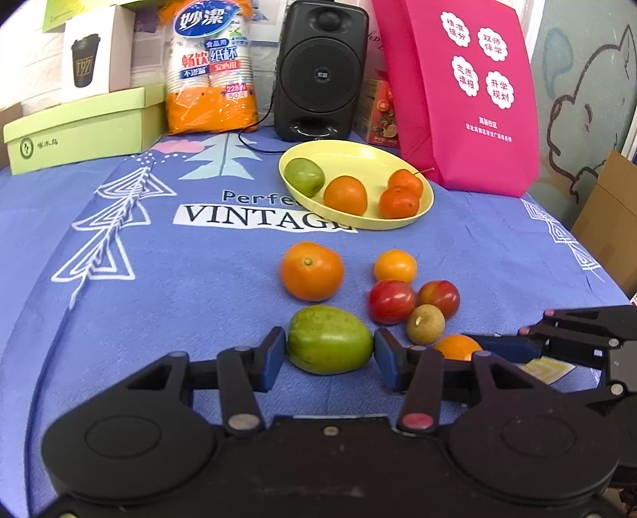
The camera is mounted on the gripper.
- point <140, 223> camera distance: 23 cm
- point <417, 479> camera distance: 4 cm
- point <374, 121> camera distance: 44 cm
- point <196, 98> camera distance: 36 cm
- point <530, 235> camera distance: 35 cm
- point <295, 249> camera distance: 19 cm
